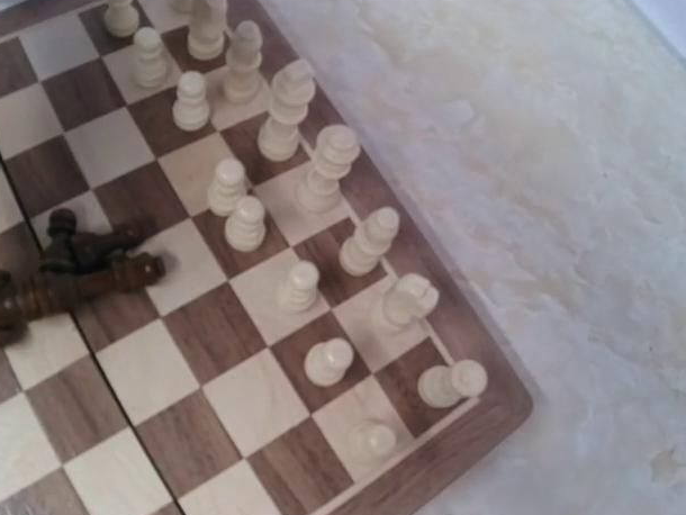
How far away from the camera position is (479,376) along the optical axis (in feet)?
0.660

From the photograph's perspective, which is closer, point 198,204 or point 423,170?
point 198,204

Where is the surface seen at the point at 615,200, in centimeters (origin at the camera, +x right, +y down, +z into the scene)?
(16.0, -3.3, 31.8)

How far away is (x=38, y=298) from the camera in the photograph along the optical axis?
0.185m

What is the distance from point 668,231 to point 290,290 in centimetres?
24.5

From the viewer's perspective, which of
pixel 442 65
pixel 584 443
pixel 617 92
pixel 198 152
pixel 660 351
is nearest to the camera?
pixel 198 152

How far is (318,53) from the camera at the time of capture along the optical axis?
11.94 inches

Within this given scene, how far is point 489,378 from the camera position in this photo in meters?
0.236

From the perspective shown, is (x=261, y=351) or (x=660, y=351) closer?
(x=261, y=351)

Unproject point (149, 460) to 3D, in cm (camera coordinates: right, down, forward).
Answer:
(-6.9, 7.3, 19.4)

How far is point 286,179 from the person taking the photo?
245 mm

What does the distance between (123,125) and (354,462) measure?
0.555ft

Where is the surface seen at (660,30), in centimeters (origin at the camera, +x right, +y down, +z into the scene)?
(25.1, -17.8, 40.0)

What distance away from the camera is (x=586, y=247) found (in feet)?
0.988

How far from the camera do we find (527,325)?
0.277m

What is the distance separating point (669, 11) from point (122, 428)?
474 mm

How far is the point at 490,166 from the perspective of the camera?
30.4cm

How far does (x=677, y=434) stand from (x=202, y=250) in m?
0.261

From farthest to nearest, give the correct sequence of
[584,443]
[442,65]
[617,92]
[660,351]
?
[617,92]
[442,65]
[660,351]
[584,443]

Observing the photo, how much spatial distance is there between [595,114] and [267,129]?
0.721 feet

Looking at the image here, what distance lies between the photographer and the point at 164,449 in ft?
0.644

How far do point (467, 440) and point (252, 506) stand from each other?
89 millimetres
